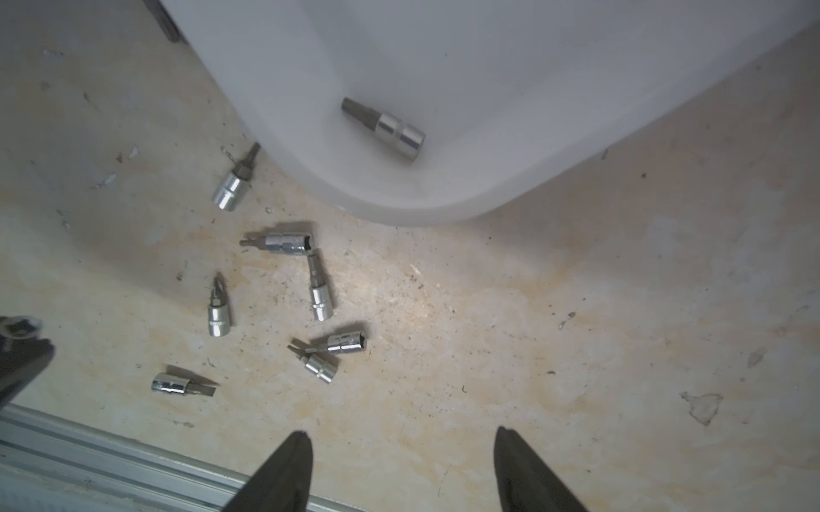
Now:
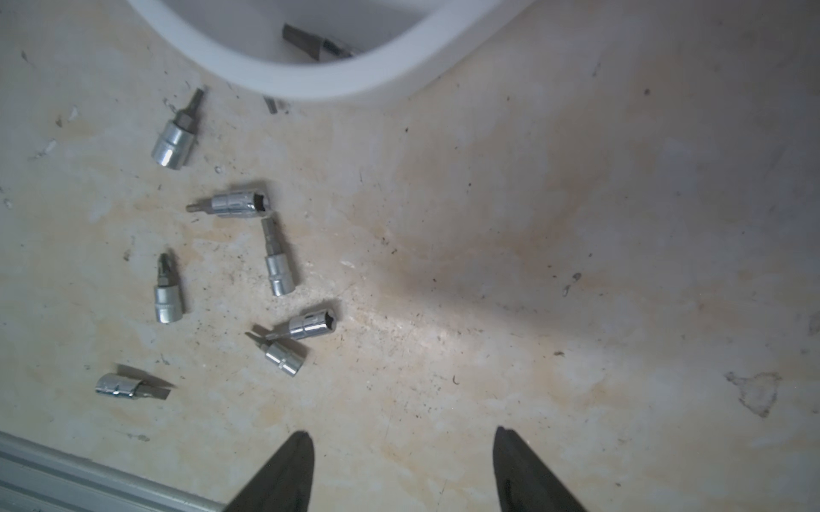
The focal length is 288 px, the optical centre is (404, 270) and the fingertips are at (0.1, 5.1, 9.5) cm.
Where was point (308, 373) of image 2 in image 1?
[338, 379]
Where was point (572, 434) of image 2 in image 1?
[556, 433]
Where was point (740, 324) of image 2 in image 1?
[696, 356]
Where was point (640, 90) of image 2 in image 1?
[638, 174]
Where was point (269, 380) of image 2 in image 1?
[304, 383]
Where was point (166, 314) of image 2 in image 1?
[218, 329]
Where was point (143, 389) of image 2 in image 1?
[193, 387]
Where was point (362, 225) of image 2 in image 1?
[395, 264]
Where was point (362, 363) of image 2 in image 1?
[386, 373]
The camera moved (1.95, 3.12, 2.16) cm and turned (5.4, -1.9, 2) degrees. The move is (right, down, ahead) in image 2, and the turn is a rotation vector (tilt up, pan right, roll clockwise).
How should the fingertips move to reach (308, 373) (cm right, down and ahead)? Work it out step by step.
Match in image 1: (338, 379)
Lens distortion: small
With the camera's turn undone = (338, 379) rotated by (-5.4, 1.9, -2) degrees = (350, 413)
Disparity in x = 350 - 308 = 42 px
Pixels from centre = 350 - 404 = -54 px
Depth = (focal length * move right - pixels from centre * move ahead) / disparity = (288 * 1.95 - (-54) * 2.16) / 42 = (561.6 - (-116.64)) / 42 = 678.24 / 42 = 16.1 cm
Right of the camera ≈ -5.4 cm
Down from the camera ≈ 5.4 cm
From the fingertips = (right, down, depth) - fingertips = (-5.4, 5.4, 16.1) - (0.1, 5.1, 9.5) = (-5.5, 0.3, 6.6) cm
Between the fingers? no
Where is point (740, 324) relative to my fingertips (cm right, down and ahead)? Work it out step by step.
Match in image 1: (696, 356)
Lens distortion: small
With the camera's turn undone = (696, 356) rotated by (-5.4, 1.9, -2) degrees = (730, 379)
Disparity in y = 379 - 324 = 55 px
Pixels from centre = 379 - 270 = 109 px
Depth = (focal length * move down - pixels from centre * move ahead) / disparity = (288 * 3.12 - 109 * 2.16) / 55 = (898.56 - 235.44) / 55 = 663.12 / 55 = 12.1 cm
Right of the camera ≈ 14.2 cm
Down from the camera ≈ 2.1 cm
From the fingertips = (right, down, depth) - fingertips = (14.2, 2.1, 12.1) - (0.1, 5.1, 9.5) = (14.1, -3.0, 2.6) cm
Between the fingers? no
